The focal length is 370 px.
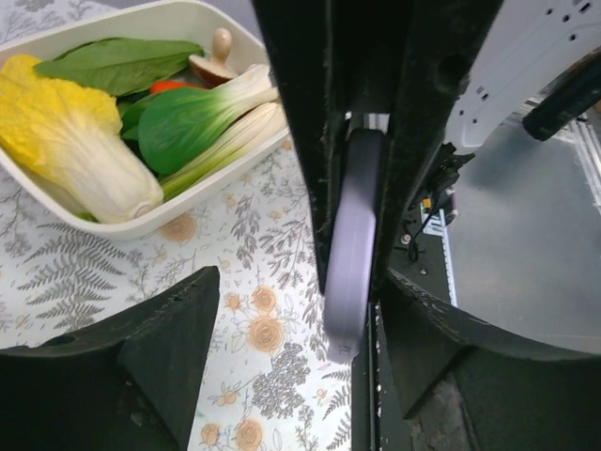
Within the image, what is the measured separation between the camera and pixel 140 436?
3.11 inches

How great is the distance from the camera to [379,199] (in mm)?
111

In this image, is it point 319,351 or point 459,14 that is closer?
point 459,14

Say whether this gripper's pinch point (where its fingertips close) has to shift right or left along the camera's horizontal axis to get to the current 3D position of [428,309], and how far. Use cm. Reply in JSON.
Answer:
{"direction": "right", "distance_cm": 3.6}

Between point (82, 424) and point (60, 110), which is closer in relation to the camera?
point (82, 424)

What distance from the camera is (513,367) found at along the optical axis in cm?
5.6

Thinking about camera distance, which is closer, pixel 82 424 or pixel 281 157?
pixel 82 424

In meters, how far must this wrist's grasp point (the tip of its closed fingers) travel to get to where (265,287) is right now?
0.314

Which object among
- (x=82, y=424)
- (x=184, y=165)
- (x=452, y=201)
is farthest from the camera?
(x=452, y=201)

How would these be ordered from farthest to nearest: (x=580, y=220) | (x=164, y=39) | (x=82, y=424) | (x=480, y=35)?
(x=580, y=220) > (x=164, y=39) > (x=480, y=35) > (x=82, y=424)

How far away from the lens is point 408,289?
0.387ft

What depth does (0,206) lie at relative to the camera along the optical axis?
40.8cm

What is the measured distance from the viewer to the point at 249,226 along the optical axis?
0.486 meters

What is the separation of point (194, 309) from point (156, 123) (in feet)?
1.146

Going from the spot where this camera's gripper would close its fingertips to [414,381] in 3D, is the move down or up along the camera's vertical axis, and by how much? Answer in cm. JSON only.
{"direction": "down", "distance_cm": 2.4}

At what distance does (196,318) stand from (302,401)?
335mm

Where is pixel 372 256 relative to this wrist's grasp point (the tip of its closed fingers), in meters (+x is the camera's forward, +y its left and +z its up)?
(-0.033, -0.024, 0.010)

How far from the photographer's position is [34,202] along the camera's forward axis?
42.0 centimetres

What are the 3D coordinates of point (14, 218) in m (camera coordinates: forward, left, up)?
(0.406, 0.322, 0.012)

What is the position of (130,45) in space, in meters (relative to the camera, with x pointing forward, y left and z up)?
(0.480, 0.226, 0.243)

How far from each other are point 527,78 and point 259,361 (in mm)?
412

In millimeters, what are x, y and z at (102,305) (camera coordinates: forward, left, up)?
(392, 215, -83)

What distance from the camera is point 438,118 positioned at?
0.311 ft

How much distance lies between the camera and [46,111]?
0.370 meters

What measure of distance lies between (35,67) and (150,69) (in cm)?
15.3

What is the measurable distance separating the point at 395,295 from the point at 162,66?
52.1 cm

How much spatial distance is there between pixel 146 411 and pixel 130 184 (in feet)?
1.050
